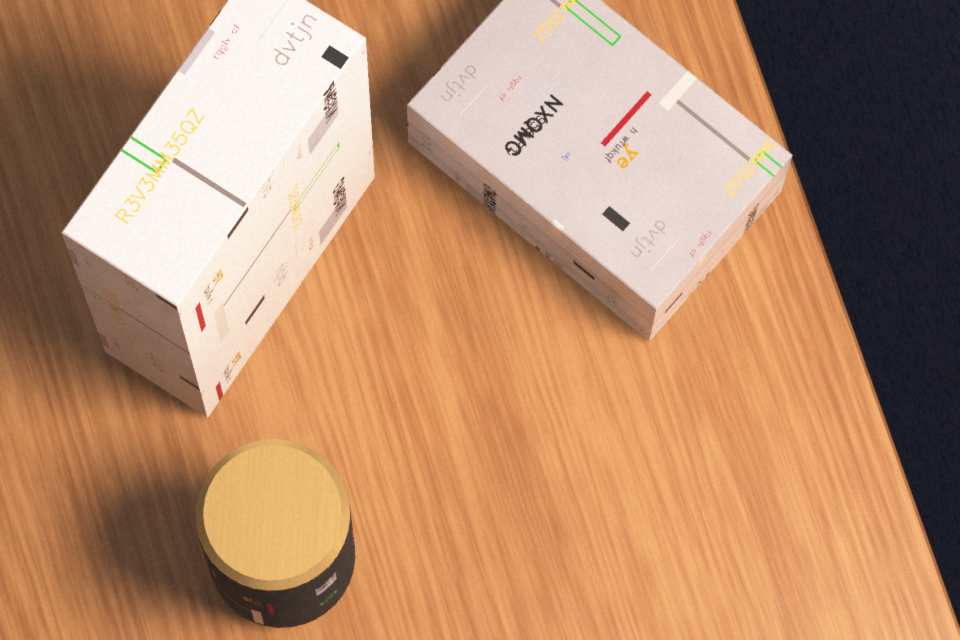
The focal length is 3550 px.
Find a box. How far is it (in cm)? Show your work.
Pixel: (598, 151)
Edges: (467, 39), (726, 253)
Span in pixels = √((726 − 467)² + (253 − 39)²) = 336 px
Physical span ≈ 17.2 cm
Depth = focal length × physical span / span in pixels = 3550 × 17.2 / 336 = 181.7 cm
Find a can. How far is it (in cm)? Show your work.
Pixel: (276, 532)
Edges: (202, 548), (350, 518)
Span in pixels = √((350 − 202)² + (548 − 518)²) = 151 px
Physical span ≈ 7.2 cm
Depth = focal length × physical span / span in pixels = 3550 × 7.2 / 151 = 169.3 cm
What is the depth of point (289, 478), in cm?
170.2
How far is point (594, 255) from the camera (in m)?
1.780
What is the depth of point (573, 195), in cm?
178.8
